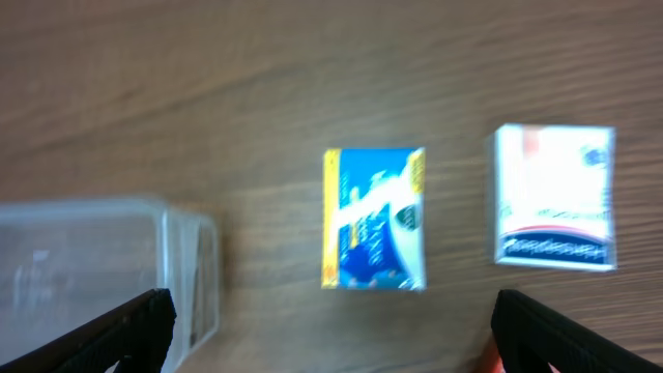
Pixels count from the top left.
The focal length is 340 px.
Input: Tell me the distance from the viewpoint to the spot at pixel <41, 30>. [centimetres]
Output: Close to 36.8 cm.
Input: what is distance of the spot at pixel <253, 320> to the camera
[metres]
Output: It's about 0.305 m away.
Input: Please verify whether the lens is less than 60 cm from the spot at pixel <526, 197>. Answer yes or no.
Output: yes
